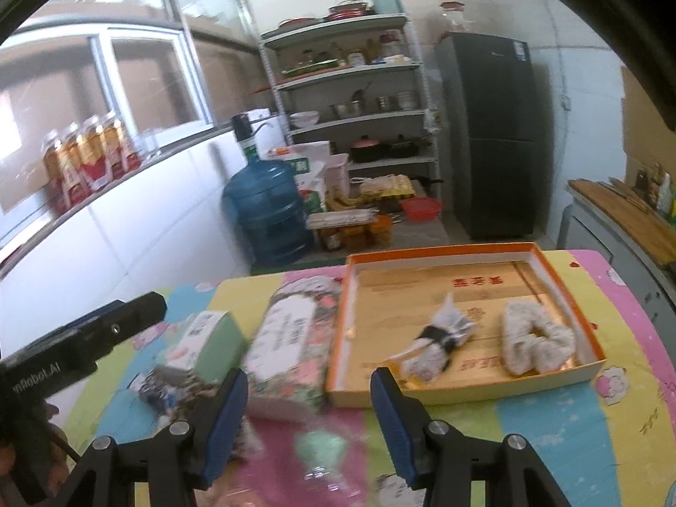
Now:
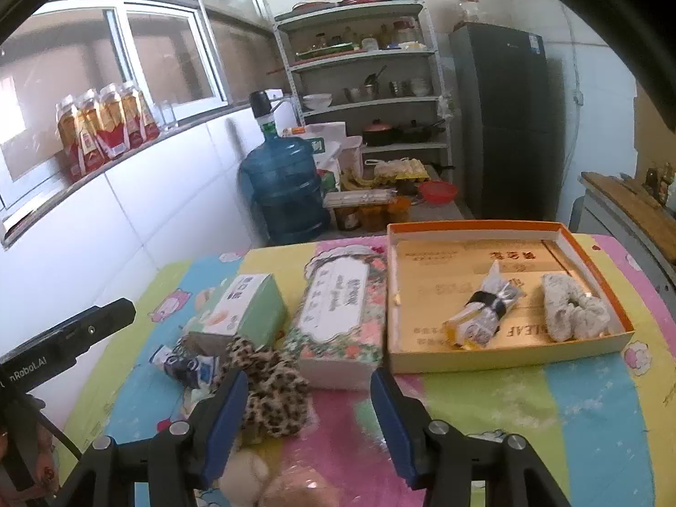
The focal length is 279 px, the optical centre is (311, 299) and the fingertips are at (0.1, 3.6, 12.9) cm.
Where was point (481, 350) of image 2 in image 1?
[422, 388]
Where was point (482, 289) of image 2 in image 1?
[432, 324]
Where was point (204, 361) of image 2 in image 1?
[169, 391]
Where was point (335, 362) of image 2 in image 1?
[271, 399]
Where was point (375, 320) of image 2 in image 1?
[314, 360]
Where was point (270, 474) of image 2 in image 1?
[217, 494]
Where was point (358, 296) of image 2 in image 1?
[301, 336]
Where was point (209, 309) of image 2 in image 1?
[174, 344]
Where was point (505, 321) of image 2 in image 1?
[458, 354]
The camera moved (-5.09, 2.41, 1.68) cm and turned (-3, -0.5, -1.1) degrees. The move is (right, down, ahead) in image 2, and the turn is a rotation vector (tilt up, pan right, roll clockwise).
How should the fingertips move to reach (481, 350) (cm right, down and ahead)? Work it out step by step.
In image 1: (422, 388)
Lens distortion: too large to triangulate
Depth by eye: about 20.2 cm
Right of the camera: about 14.4 cm
Down from the camera: about 4.3 cm
Offset = (right, down, depth) - fingertips = (14.4, 4.3, 20.2) - (0.1, 3.6, 12.9) = (14.3, 0.7, 7.3) cm
Would closing now pinch that exact spot? no
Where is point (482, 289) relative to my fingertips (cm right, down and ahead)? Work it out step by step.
In image 1: (432, 324)
Lens distortion: too large to triangulate
Depth by eye: about 25.0 cm
Right of the camera: about 17.8 cm
Down from the camera: about -1.0 cm
Offset = (right, down, depth) - fingertips = (17.8, -1.0, 25.0) - (0.1, 3.6, 12.9) = (17.7, -4.6, 12.1) cm
Would closing now pinch that exact spot? no
